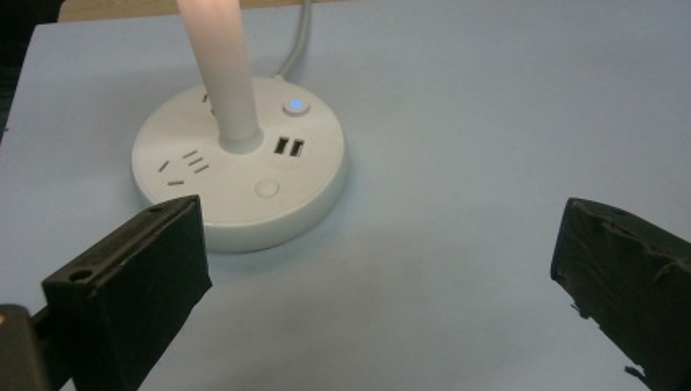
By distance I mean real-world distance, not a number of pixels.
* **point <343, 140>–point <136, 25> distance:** 241 millimeters
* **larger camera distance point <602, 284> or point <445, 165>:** Point <445, 165>
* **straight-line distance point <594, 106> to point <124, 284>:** 340 millimeters
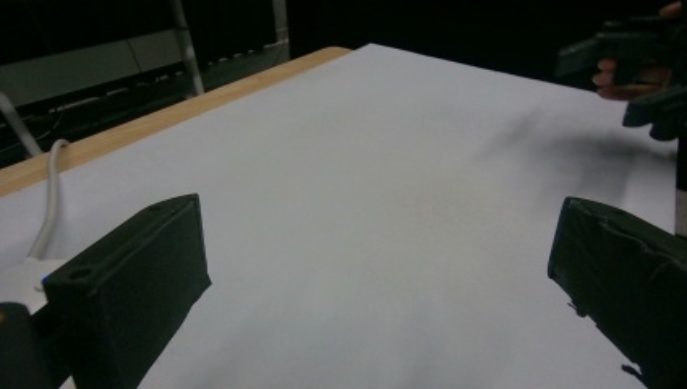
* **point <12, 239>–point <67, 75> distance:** 1473 millimeters
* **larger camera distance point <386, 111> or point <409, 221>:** Point <386, 111>
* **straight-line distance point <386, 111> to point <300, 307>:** 308 millimeters
